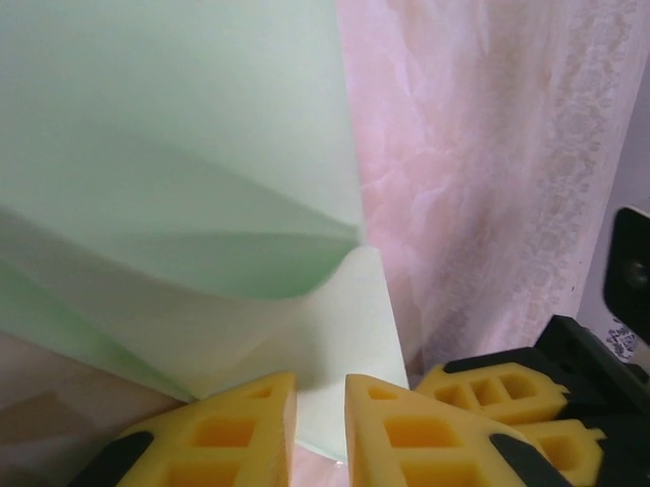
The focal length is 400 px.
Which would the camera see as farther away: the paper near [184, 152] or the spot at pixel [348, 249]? The spot at pixel [348, 249]
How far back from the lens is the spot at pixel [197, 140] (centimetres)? About 6.6 cm
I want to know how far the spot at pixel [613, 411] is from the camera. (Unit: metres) About 0.118 m
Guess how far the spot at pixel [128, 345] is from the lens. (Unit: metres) About 0.065 m
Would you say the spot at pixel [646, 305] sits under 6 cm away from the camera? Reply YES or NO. NO
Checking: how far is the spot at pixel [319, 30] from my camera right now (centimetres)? About 8.0 cm
